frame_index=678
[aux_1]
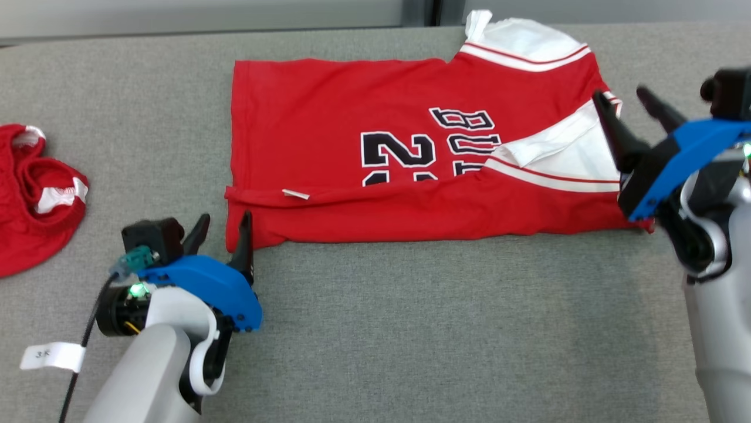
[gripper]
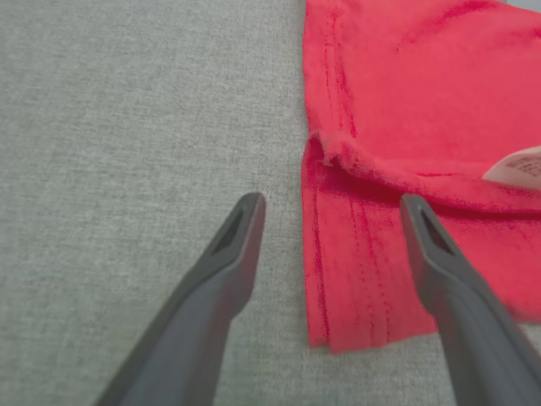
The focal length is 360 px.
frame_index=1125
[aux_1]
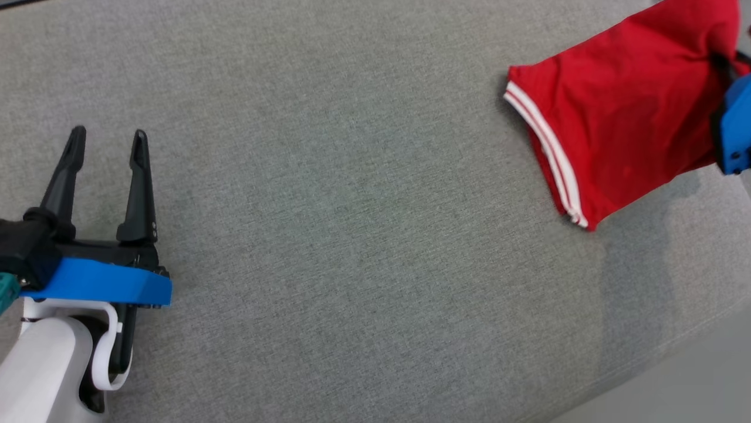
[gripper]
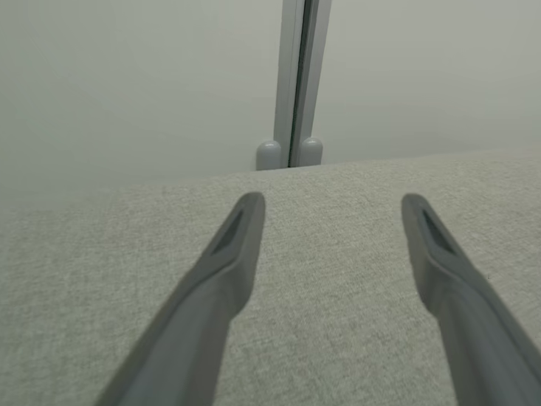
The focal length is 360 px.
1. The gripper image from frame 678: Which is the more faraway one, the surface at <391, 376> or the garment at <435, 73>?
garment at <435, 73>
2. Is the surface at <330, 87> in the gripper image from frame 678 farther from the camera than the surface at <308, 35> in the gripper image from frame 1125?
No
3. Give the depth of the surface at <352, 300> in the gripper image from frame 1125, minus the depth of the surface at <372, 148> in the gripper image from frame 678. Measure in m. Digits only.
0.028
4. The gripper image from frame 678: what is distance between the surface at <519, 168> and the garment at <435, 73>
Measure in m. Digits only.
0.079
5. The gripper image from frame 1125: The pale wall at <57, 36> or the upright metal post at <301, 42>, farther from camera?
upright metal post
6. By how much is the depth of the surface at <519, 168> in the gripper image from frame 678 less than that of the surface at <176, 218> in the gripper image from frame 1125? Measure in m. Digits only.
0.121
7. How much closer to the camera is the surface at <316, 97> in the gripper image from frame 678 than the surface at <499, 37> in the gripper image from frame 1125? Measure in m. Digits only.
0.385
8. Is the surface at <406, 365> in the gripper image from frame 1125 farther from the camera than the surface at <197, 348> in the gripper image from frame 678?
Yes
